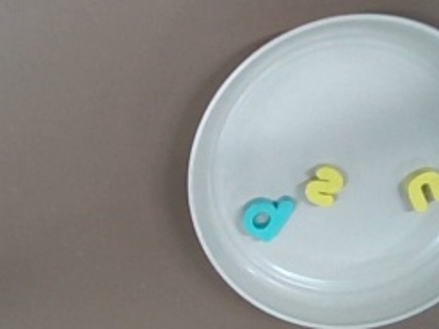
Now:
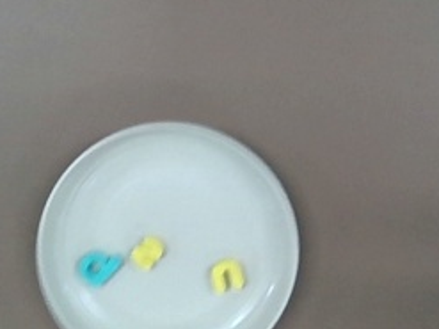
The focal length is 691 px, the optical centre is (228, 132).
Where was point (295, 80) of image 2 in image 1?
out of view
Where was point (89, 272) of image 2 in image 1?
[256, 225]
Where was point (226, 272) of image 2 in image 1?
[425, 187]
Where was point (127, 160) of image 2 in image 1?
[279, 78]
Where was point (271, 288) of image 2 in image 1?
out of view
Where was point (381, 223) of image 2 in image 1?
out of view
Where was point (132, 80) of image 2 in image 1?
out of view
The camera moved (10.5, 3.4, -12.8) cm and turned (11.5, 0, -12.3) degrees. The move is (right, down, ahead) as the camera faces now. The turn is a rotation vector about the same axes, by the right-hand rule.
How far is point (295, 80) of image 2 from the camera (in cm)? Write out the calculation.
Same point in image 1: out of view, so can't triangulate
Estimated depth ≈ 53.4 cm
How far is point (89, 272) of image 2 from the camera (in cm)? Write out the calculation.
Same point in image 1: (256, 225)
Lens distortion: small
Without the rotation = (256, 225) rotated by (-11.5, 0, 12.3) degrees = (221, 375)
Parallax in x = 221 - 89 = 132 px
Pixels from centre = 221 - 228 = -7 px
Depth = (focal length * move right - pixels from centre * move ahead) / parallax = (691 * 10.5 - (-7) * (-12.8)) / 132 = (7255.5 - 89.6) / 132 = 7165.9 / 132 = 54.3 cm
